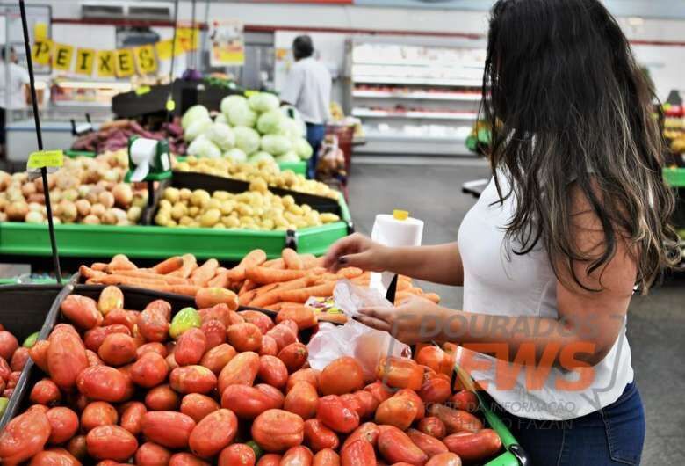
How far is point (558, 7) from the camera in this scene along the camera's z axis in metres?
1.24

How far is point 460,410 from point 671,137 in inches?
257

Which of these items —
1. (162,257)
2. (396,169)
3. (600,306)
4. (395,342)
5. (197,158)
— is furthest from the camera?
(396,169)

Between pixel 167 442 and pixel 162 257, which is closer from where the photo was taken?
pixel 167 442

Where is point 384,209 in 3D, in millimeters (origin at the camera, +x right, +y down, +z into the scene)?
(538, -300, 8336)

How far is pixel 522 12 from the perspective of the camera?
1.25 m

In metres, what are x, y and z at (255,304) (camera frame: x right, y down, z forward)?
(-0.33, 0.27, 2.43)

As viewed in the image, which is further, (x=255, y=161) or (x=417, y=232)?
(x=255, y=161)

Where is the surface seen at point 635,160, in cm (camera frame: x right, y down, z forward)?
(56, -14, 125)

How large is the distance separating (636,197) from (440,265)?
0.71 m

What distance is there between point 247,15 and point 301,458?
41.6 ft

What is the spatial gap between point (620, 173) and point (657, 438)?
2435 mm

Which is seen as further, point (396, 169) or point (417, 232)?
point (396, 169)

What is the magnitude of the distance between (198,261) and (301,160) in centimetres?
270

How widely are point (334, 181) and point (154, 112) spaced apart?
213 centimetres

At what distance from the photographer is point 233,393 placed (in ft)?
4.42

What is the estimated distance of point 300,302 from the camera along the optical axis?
2.45 m

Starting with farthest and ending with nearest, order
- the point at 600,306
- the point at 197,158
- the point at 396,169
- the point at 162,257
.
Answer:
the point at 396,169 > the point at 197,158 > the point at 162,257 > the point at 600,306

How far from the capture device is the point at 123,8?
12.2 m

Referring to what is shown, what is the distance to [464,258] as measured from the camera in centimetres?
146

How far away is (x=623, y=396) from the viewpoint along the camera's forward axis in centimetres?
143

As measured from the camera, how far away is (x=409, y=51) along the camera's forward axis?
13070mm

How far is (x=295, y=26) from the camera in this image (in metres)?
13.0
